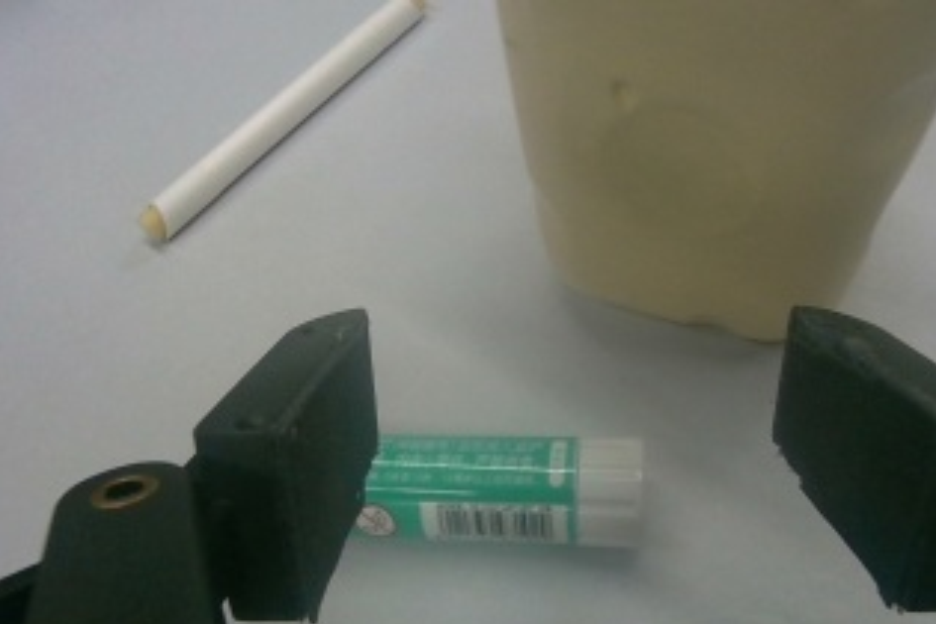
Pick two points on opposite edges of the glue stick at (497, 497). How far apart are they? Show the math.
Actual size: about 2.3 cm
Edge pixels: (496, 542), (500, 438)
Apparent size = sqrt((500 - 496)^2 + (542 - 438)^2) = 104 px
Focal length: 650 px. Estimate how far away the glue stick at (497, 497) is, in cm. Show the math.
Distance from the camera = focal length * actual size / apparent size = 650 * 2.3 / 104 = 14.4 cm
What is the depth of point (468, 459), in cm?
14.4
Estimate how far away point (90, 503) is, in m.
0.065
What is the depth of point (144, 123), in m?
0.264
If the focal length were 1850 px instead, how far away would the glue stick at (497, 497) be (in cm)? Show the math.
Distance from the camera = focal length * actual size / apparent size = 1850 * 2.3 / 104 = 40.9 cm
